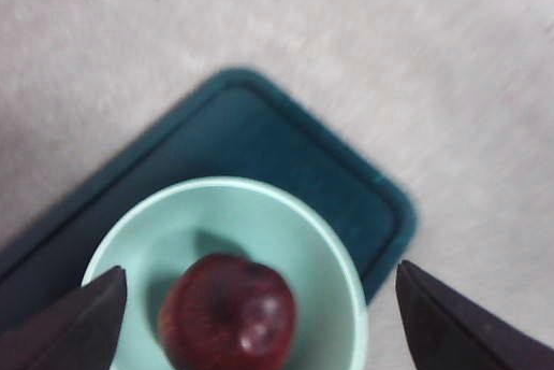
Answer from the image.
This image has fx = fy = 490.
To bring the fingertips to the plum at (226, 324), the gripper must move 1.7cm left, 6.6cm down and 6.3cm forward.
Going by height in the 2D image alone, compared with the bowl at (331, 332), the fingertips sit higher.
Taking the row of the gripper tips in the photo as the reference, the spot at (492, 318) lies below it.
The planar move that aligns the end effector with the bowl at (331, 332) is 3.1cm right and 8.5cm down.
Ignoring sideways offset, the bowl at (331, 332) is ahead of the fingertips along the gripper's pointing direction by 8.1cm.
